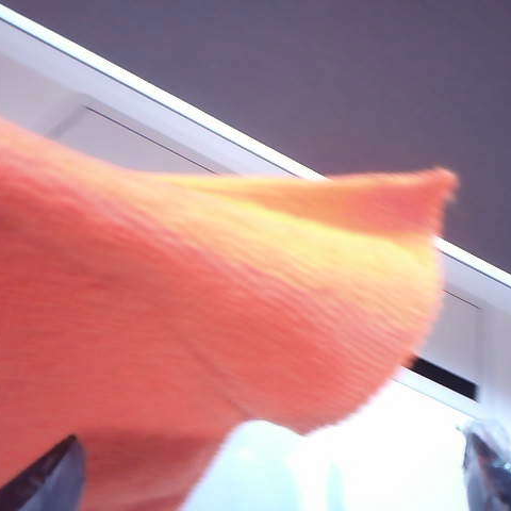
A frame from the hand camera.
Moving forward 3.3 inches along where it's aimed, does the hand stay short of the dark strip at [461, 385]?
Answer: Yes.
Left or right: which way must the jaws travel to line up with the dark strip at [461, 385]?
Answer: right
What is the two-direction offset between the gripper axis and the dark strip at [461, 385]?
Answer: 4.5 inches right, 8.1 inches down.
